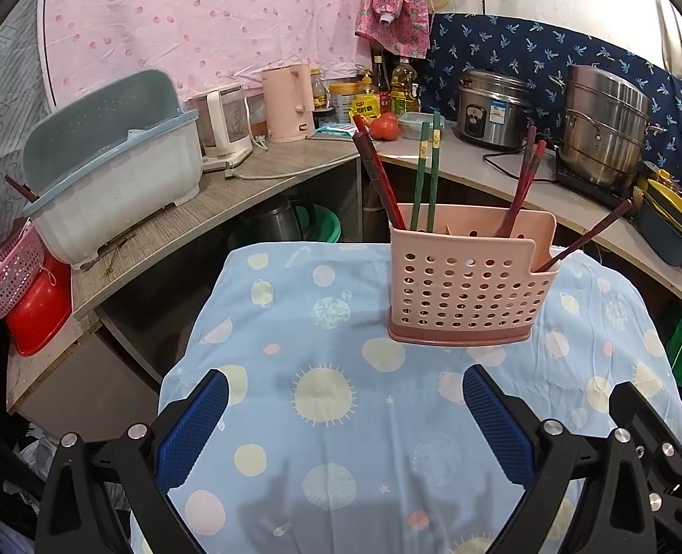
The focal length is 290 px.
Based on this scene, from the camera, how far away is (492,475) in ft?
0.64

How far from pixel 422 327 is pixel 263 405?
0.19 metres

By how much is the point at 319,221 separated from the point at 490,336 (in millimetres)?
688

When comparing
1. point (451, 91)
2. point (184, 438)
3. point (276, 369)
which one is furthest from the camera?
point (451, 91)

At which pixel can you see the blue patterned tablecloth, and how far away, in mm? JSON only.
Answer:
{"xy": [342, 448], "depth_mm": 237}

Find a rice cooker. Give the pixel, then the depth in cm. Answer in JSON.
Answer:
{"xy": [491, 106], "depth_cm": 67.3}

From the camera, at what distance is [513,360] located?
28.1 cm

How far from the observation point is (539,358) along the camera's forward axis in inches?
10.81

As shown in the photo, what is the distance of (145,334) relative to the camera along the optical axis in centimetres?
68.7

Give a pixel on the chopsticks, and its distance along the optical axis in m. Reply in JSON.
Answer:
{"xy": [419, 181], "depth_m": 0.267}

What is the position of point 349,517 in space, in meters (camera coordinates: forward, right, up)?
(0.185, 0.007, -0.208)

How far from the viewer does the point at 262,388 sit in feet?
0.94

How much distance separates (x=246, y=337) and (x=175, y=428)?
0.936 feet

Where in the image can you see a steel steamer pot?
(604, 125)

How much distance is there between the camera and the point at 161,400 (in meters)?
0.28

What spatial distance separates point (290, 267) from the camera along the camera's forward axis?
41.3 centimetres

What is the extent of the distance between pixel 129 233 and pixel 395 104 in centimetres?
96.8

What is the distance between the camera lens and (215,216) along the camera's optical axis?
18.47 inches

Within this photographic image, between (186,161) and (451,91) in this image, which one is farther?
(451,91)

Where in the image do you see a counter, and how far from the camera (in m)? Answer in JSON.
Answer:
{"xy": [280, 164], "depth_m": 0.640}

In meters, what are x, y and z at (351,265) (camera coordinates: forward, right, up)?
(0.396, 0.014, 0.016)

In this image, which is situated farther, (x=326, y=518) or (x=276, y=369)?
(x=276, y=369)

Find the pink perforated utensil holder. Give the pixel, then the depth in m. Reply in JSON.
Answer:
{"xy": [469, 285], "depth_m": 0.260}
